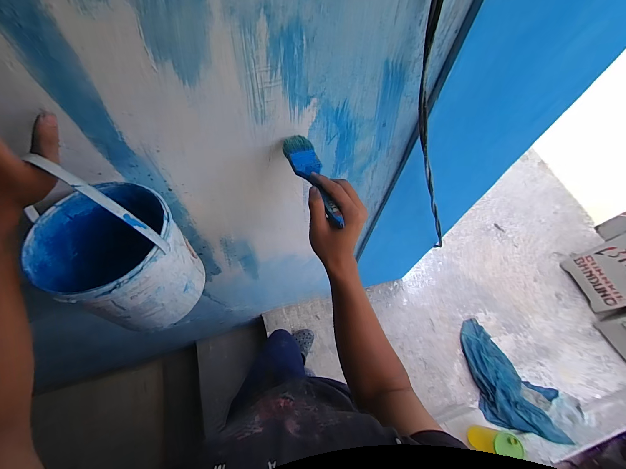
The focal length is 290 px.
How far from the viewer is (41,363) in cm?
113.8

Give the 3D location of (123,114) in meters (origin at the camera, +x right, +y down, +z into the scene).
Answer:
(-0.230, -0.146, 0.347)

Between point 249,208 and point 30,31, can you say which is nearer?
point 30,31

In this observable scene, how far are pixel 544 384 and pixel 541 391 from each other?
0.139 feet

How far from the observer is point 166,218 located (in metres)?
0.40

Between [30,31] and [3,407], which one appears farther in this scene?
[3,407]

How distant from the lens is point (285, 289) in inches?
57.59

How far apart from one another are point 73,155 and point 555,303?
196.2 centimetres

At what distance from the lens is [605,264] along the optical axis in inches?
51.92

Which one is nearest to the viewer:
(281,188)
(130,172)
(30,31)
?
(30,31)

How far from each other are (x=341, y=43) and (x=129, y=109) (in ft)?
0.89

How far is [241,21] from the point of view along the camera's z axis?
0.30m

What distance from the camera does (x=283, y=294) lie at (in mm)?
1466

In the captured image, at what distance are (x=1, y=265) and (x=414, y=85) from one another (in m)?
0.57

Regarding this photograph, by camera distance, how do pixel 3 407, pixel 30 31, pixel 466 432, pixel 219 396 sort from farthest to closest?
1. pixel 219 396
2. pixel 466 432
3. pixel 3 407
4. pixel 30 31

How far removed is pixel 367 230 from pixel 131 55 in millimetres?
727

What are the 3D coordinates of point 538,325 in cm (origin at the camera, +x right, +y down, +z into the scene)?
(113.3, 45.6, 143.6)

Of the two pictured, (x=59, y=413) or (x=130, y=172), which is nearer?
(x=130, y=172)

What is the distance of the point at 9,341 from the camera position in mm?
298

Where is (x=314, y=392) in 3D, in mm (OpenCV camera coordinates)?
(3, 274, 497)

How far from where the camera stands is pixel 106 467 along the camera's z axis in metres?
1.33

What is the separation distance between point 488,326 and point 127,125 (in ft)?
5.45

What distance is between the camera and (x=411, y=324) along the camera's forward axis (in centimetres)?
144.0
